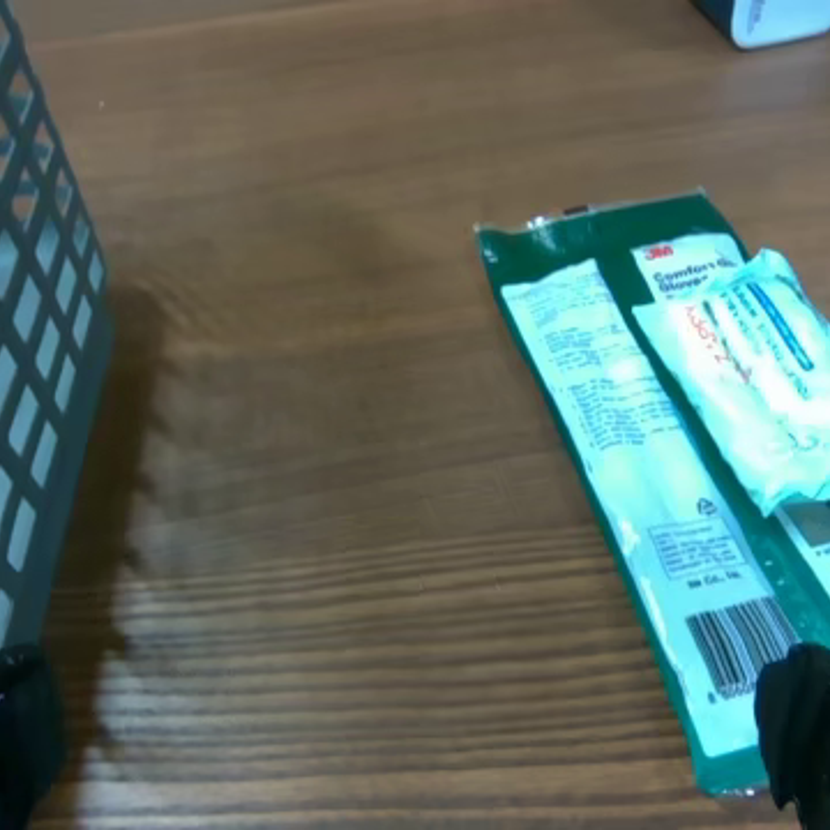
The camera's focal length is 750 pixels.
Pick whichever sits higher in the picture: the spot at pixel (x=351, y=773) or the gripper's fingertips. The gripper's fingertips are higher in the picture.
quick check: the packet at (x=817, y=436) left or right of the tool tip I'd say right.
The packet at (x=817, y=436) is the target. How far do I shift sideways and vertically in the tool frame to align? It's 6.2 in to the right and 2.5 in down.
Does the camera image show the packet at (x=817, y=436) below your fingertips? No.
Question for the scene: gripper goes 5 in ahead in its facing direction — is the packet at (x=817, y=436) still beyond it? yes
